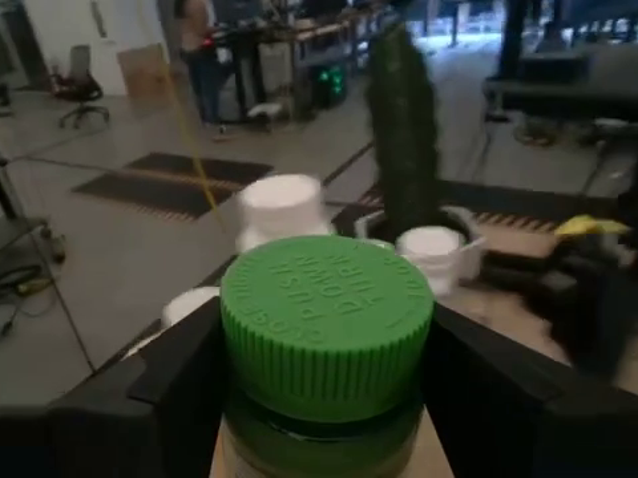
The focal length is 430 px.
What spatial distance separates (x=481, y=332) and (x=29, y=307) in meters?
2.55

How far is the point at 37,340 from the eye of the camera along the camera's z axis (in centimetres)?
186.7

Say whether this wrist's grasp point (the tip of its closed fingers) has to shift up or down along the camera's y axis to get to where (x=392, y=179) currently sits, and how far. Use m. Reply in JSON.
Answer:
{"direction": "up", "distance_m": 0.082}

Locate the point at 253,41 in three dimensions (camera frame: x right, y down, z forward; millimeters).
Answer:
(-678, -2012, 4347)

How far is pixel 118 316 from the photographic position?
77.93 inches

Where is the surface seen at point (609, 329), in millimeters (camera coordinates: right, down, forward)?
(144, 45, 226)

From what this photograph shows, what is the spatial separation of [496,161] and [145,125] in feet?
12.88

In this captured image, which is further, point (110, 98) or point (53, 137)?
point (110, 98)

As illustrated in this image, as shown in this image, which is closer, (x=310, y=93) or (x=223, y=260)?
(x=223, y=260)

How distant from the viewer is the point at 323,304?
0.08 meters

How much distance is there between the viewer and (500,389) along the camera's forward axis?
7.0 centimetres

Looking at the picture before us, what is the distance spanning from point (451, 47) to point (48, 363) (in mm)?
4732

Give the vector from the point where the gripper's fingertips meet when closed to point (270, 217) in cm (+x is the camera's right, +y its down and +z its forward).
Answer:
(-3.2, -3.4, 16.4)

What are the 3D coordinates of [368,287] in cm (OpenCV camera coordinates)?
(1.0, 1.0, 8.9)

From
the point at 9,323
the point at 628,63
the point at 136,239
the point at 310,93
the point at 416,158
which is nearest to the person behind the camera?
the point at 416,158

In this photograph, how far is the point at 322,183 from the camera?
120.82 inches

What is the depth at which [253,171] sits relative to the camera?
337.0 centimetres

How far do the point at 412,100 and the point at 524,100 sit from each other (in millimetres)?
749

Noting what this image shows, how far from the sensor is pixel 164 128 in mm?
4866

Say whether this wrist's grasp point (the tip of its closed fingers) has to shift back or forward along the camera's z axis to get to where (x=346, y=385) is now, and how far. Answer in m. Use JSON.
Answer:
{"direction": "back", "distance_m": 0.034}

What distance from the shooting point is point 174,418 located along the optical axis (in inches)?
2.49

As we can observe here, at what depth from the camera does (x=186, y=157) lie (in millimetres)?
3909

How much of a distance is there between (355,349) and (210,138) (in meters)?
4.50

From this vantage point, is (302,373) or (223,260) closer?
(302,373)

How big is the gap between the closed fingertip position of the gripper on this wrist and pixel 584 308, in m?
0.20

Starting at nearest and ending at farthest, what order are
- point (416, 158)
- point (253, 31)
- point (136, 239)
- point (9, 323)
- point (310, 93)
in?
point (416, 158) < point (9, 323) < point (136, 239) < point (253, 31) < point (310, 93)

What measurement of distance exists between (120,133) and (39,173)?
3.939ft
